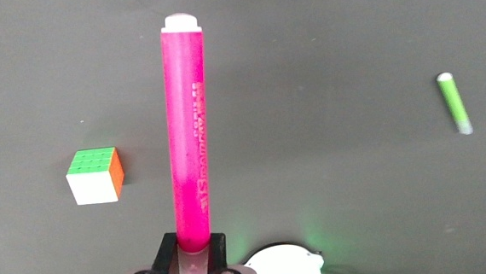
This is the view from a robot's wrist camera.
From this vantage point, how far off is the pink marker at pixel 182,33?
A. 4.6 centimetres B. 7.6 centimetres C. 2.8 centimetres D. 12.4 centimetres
D.
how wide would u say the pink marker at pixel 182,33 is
1.6 centimetres
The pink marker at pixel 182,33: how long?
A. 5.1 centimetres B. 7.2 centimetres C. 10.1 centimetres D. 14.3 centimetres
C.
